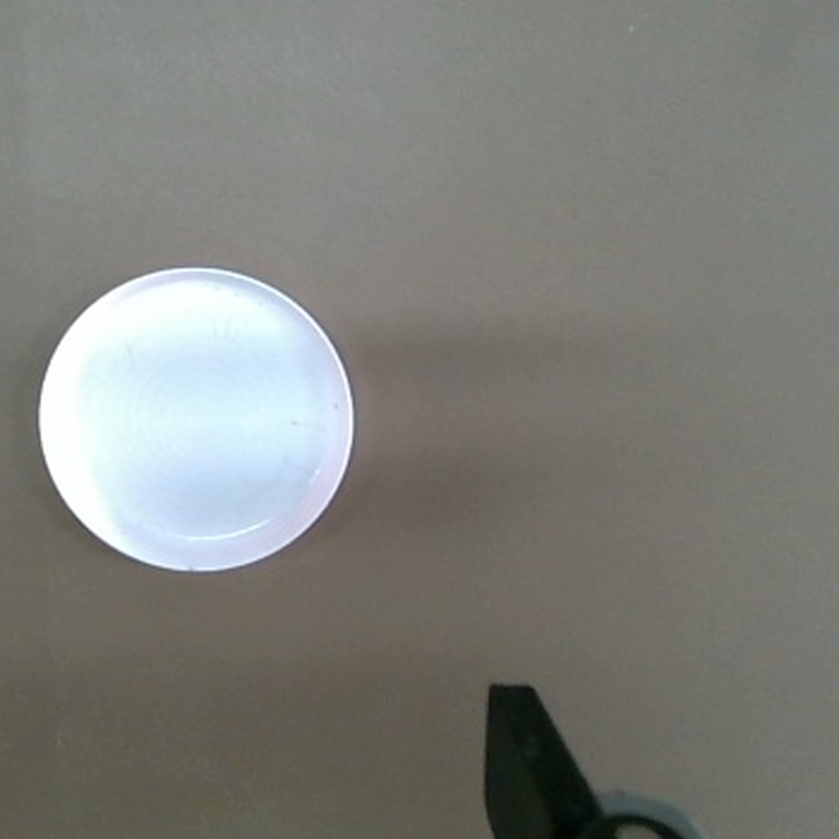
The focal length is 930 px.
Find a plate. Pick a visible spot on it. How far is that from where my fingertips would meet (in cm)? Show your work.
Where the fingertips would meet: at (225, 706), depth ≈ 16.4 cm
Plate: at (197, 411), depth ≈ 56.3 cm
Forward = object depth − fingertip depth = 56.3 − 16.4 = 39.9 cm
Right of the fingertips ≈ -4.3 cm
Down from the fingertips ≈ -3.4 cm
Straight-line distance = √(forward² + right² + down²) = √(39.9² + (-4.3)² + (-3.4)²) = 40.3 cm
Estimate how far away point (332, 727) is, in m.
0.606
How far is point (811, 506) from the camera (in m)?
0.589
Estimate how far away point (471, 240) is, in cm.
55.2
